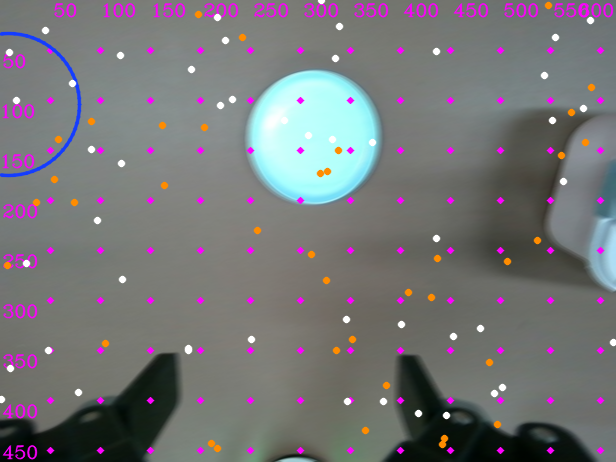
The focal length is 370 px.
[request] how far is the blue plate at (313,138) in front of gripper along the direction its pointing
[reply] Approximately 39.5cm.
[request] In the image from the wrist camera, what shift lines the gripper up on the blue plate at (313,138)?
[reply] The offset is 1.3cm right and 16.9cm up.
